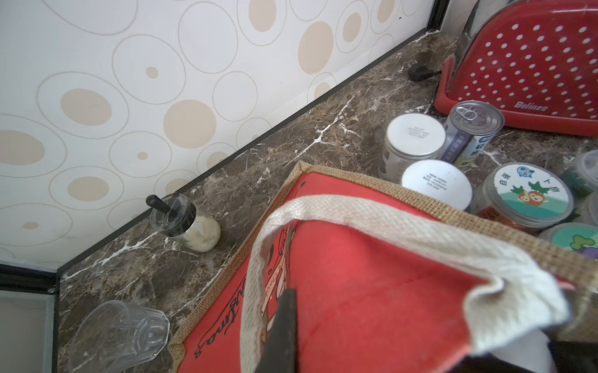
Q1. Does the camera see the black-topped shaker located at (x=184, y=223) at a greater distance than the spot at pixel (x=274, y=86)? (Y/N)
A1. N

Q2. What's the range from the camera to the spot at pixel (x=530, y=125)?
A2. 38.6 centimeters

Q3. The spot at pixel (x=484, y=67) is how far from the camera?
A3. 35.7 centimeters

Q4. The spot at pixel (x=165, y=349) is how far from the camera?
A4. 33.0 centimeters

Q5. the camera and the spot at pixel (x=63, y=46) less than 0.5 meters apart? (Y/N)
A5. Y

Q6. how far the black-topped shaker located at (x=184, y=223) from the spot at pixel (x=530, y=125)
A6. 62.9 centimeters

